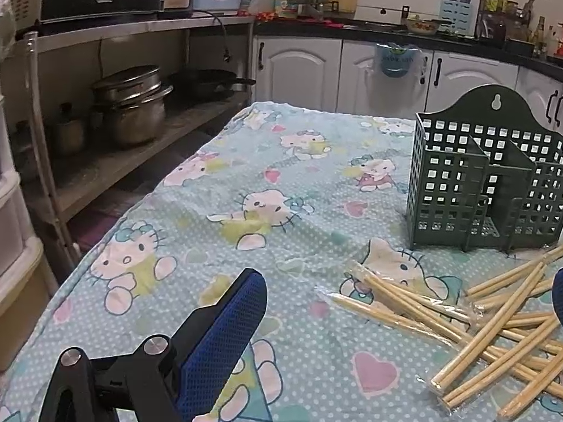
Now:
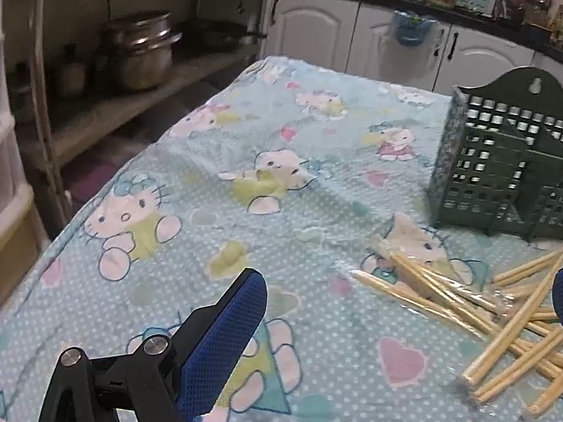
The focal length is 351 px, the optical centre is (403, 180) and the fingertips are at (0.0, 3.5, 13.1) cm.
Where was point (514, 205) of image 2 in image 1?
[490, 220]
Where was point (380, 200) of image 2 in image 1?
[358, 228]
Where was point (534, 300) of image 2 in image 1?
[508, 308]
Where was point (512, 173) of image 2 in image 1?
[481, 189]
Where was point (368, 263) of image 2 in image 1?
[346, 286]
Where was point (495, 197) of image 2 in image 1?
[466, 214]
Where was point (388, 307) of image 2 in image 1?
[364, 325]
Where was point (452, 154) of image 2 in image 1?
[418, 178]
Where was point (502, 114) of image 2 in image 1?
[467, 134]
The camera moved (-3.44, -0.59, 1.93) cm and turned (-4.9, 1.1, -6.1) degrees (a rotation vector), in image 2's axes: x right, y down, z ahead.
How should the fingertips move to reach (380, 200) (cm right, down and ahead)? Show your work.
In image 1: (358, 228)
Lens distortion: small
With the camera's turn undone = (358, 228) rotated by (4.9, -1.1, 6.1) degrees = (348, 192)
Shift in x = 348 - 380 = -32 px
Pixels from centre = 348 - 403 = -55 px
Depth = (focal length · move right - pixels from centre · move ahead) / shift = (351 · (-3.44) - (-55) · 1.93) / (-32) = (-1207.44 - (-106.15)) / (-32) = -1101.29 / (-32) = 34.4 cm
Right of the camera = (x - centre x) · depth / focal length = (380 - 403) · 34.4 / 351 = -2.3 cm
Down from the camera = (y - centre y) · depth / focal length = (200 - 180) · 34.4 / 351 = 2.0 cm
From the fingertips = (right, down, depth) - fingertips = (-2.3, 2.0, 34.4) - (0.0, 3.5, 13.1) = (-2.3, -1.5, 21.3) cm
Between the fingers? no
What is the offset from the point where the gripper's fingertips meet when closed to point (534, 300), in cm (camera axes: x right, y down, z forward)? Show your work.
In image 1: (508, 308)
Lens distortion: too large to triangulate
Estimated depth ≈ 25.1 cm
Right of the camera ≈ 10.3 cm
Down from the camera ≈ 9.5 cm
From the fingertips = (right, down, depth) - fingertips = (10.3, 9.5, 25.1) - (0.0, 3.5, 13.1) = (10.3, 6.0, 12.0) cm
Between the fingers? no
